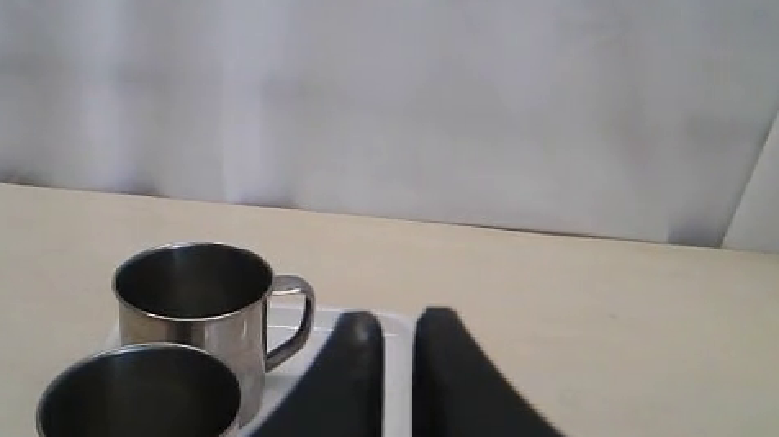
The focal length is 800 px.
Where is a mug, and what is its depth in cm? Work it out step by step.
Position in the image: (185, 293)
Edge pixels: (134, 257), (284, 360)
Size in the image = √((284 − 134)² + (360 − 257)²) = 182 px
True size ≈ 10.6 cm
Depth = focal length × true size / size in the image = 800 × 10.6 / 182 = 46.6 cm
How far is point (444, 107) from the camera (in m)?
0.698
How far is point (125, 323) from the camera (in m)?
0.421
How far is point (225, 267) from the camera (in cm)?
48.1
